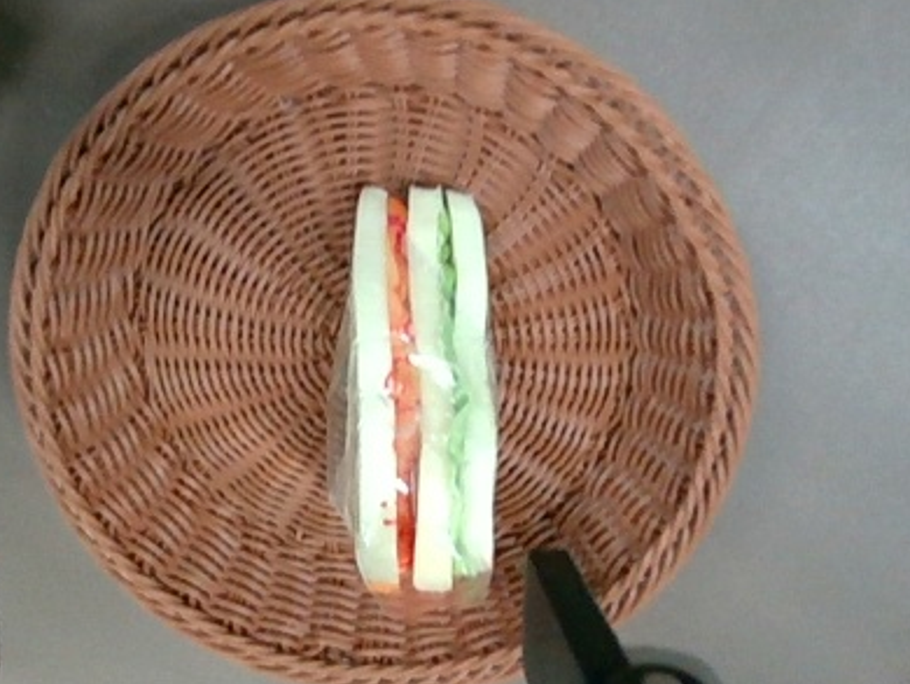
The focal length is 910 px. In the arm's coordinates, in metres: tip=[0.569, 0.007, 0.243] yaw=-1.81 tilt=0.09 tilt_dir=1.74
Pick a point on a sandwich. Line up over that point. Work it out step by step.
Sandwich: pixel (421, 412)
Spot straight below the gripper: (387, 320)
Error right in the picture ≈ 0.013 m
Error up in the picture ≈ -0.028 m
Picture right, in the arm's axes = (cos(yaw), sin(yaw)) = (cos(-1.81), sin(-1.81)) = (-0.237, -0.972)
Picture up, in the arm's axes = (-sin(yaw), cos(yaw)) = (0.972, -0.237)
Move = error right × picture right + error up × picture up = 0.013 × (-0.237, -0.972) + (-0.028) × (0.972, -0.237) = (-0.030, -0.006) m
Goal = tip + move = (0.569, 0.007) + (-0.030, -0.006) = (0.539, 0.001) m
Length of the move = √((-0.030)² + (-0.006)²) = 0.031 m
Lined up to begin with (within 0.02 m)? 0.031 ≥ 0.02, so no
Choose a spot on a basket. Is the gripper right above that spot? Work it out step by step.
Basket: pixel (178, 299)
Spot straight below the gripper: (387, 320)
Error right in the picture ≈ -0.097 m
Error up in the picture ≈ -0.009 m, ignoring height (the point only appears above the landing spot because of the viewpoint)
Picture right, in the arm's axes = (cos(yaw), sin(yaw)) = (cos(-1.81), sin(-1.81)) = (-0.237, -0.972)
Picture up, in the arm's axes = (-sin(yaw), cos(yaw)) = (0.972, -0.237)
Move = error right × picture right + error up × picture up = -0.097 × (-0.237, -0.972) + (-0.009) × (0.972, -0.237) = (0.014, 0.096) m
Goal = tip + move = (0.569, 0.007) + (0.014, 0.096) = (0.583, 0.103) m
Length of the move = √(0.014² + 0.096²) = 0.097 m
Lined up (within 0.02 m)? 0.097 ≥ 0.02, so no
